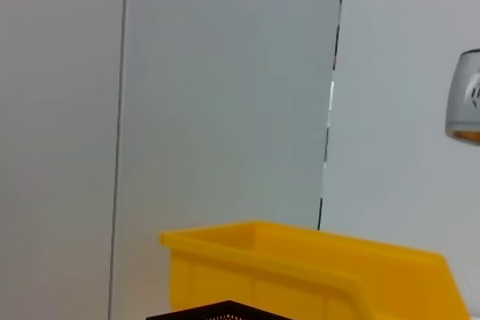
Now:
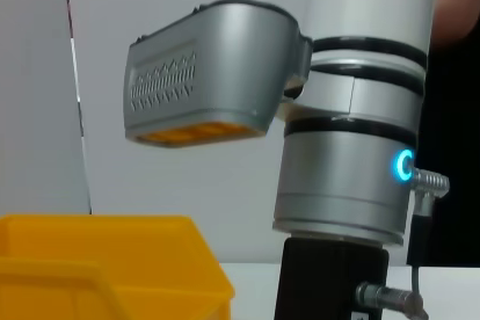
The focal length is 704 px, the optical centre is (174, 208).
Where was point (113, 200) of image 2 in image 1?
[343, 227]
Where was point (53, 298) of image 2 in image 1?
[306, 301]
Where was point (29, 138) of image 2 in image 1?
[279, 154]
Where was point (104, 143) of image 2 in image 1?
[346, 170]
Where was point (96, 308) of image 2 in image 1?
out of view
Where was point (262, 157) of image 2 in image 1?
out of view
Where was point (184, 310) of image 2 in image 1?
out of view
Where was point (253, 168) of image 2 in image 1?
out of view
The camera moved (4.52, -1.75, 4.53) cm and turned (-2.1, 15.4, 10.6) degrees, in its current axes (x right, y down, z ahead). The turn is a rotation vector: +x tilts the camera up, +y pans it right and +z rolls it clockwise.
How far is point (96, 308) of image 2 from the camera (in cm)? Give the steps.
In image 1: out of view, so can't triangulate
Estimated depth ≈ 45.2 cm
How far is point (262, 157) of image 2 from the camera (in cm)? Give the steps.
In image 1: out of view, so can't triangulate
Estimated depth ≈ 85.3 cm
